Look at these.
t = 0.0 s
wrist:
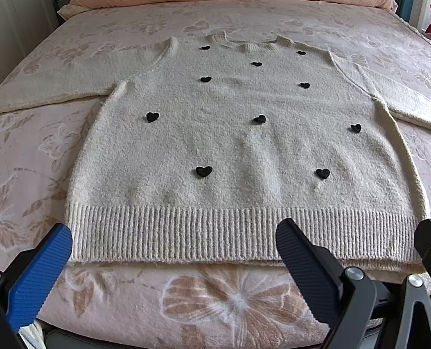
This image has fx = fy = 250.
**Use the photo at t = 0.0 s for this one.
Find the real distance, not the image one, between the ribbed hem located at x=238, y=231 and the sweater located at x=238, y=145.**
About 12.2 cm.

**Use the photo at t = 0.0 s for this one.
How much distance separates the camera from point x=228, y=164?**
The depth is 30.8 cm.

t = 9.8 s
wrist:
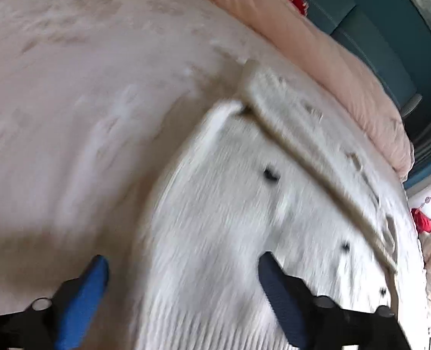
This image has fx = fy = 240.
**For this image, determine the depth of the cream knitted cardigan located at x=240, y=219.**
About 17.4 cm.

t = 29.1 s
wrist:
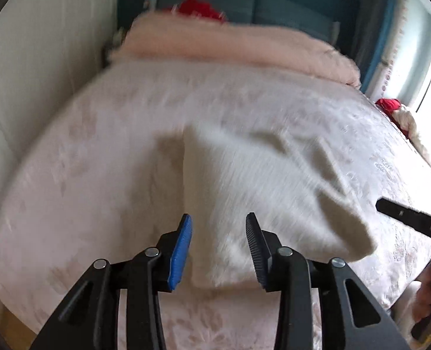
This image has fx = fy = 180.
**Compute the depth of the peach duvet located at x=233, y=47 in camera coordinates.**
It's about 71.6 cm away.

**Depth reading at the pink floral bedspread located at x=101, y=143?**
Roughly 28.9 cm.

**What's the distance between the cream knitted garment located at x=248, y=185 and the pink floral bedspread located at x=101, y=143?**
My estimate is 27.8 cm.

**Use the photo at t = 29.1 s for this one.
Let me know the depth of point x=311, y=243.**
I'd say 16.1 cm.

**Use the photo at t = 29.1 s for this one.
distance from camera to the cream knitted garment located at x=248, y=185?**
The depth is 19.1 cm.

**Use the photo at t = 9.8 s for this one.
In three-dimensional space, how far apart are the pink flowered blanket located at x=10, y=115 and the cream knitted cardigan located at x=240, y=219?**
About 18.2 cm apart.

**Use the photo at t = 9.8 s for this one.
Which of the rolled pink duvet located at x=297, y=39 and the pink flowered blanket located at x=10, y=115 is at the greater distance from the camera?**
The rolled pink duvet is the farther one.

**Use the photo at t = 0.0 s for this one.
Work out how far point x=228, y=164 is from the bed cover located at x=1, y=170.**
Just about 34.2 cm.

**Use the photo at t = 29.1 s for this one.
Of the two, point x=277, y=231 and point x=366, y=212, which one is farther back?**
The farther one is point x=366, y=212.

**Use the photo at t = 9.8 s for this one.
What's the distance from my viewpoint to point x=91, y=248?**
Point x=91, y=248 sits about 10.7 cm away.

